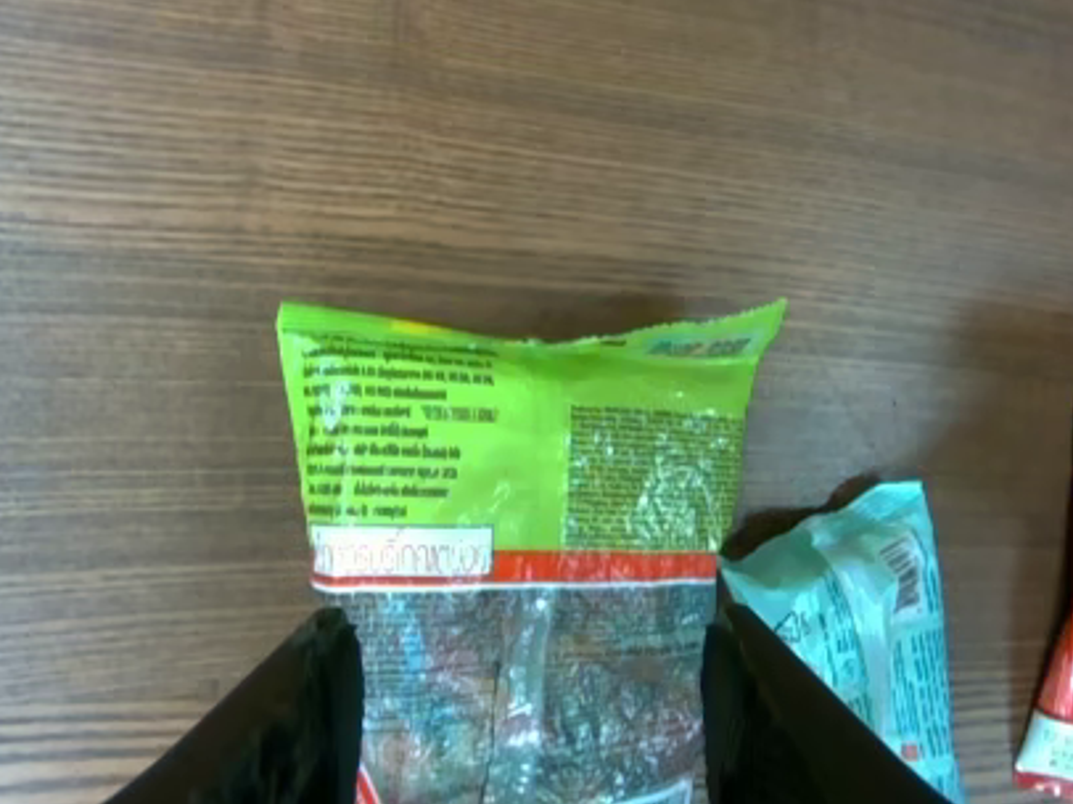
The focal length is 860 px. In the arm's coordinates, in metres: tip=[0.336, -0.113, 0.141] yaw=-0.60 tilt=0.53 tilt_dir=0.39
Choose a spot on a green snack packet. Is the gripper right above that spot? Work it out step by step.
Green snack packet: pixel (521, 466)
Spot straight below the gripper: (382, 475)
Offset right in the image ≈ 0.037 m
Offset up in the image ≈ 0.001 m
Image right, in the arm's axes = (cos(yaw), sin(yaw)) = (cos(-0.60), sin(-0.60)) = (0.825, -0.565)
Image up, in the arm's axes = (-sin(yaw), cos(yaw)) = (0.565, 0.825)
Move = offset right · image right + offset up · image up = 0.037 · (0.825, -0.565) + 0.001 · (0.565, 0.825) = (0.031, -0.020) m
Target = tip + move = (0.336, -0.113) + (0.031, -0.020) = (0.367, -0.133) m
Distance to move = √(0.031² + (-0.020)²) = 0.037 m
Lined up (within 0.02 m)? 0.037 ≥ 0.02, so no
